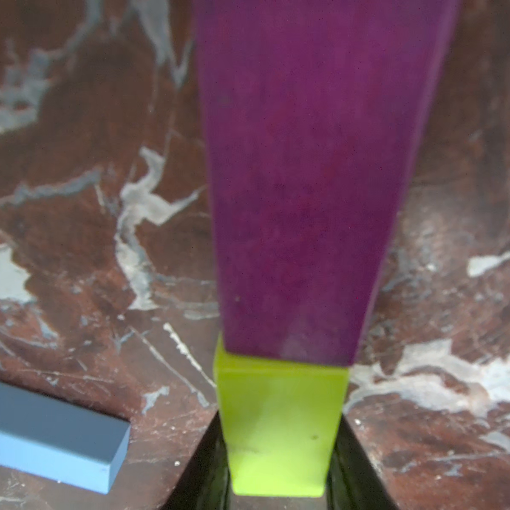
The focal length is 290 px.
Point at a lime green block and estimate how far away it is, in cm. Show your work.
Location: (276, 420)
Endpoints: (219, 412), (335, 437)
Size in pixels = sqrt((335 - 219)^2 + (437 - 412)^2) = 119 px
Actual size: about 3.0 cm
Depth = focal length * actual size / size in pixels = 290 * 3.0 / 119 = 7.3 cm
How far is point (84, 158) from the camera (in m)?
0.058
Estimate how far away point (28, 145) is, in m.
0.058
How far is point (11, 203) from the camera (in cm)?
6.5
